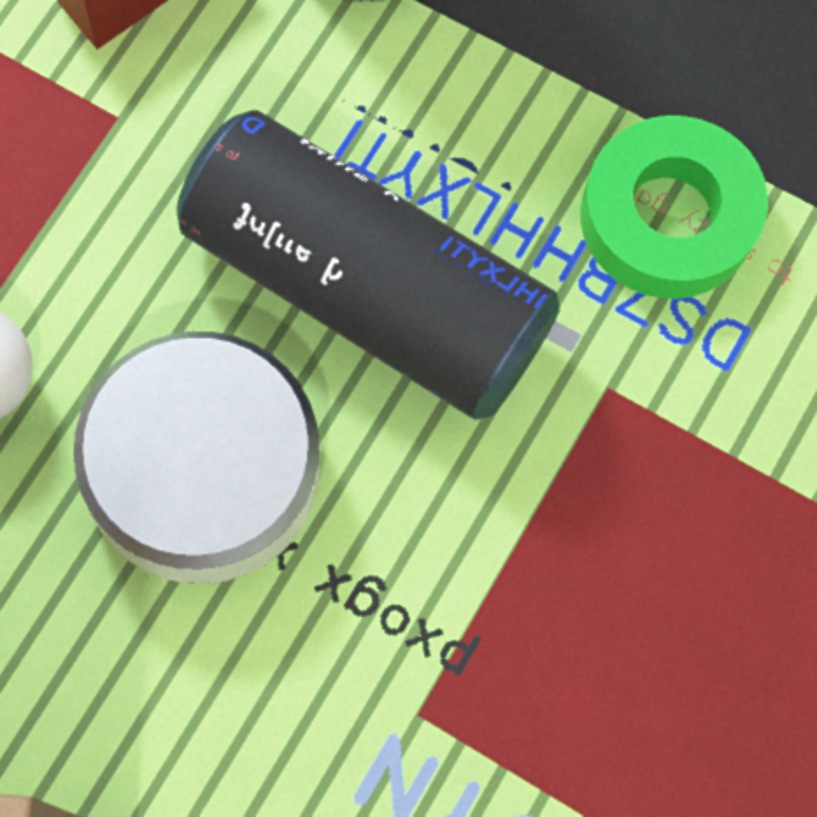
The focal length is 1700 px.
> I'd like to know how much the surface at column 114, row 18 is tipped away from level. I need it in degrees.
90 deg
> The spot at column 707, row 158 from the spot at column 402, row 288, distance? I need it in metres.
0.133 meters
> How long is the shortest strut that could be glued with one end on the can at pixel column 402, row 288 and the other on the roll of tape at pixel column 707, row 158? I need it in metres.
0.030 meters
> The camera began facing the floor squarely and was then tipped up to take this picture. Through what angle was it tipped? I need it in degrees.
17 deg
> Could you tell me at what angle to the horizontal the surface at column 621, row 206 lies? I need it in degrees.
0 deg
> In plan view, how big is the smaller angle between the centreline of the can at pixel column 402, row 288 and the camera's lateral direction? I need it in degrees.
33 deg
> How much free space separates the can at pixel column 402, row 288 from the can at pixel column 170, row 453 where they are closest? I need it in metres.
0.021 meters
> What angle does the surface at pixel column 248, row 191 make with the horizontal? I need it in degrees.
20 deg
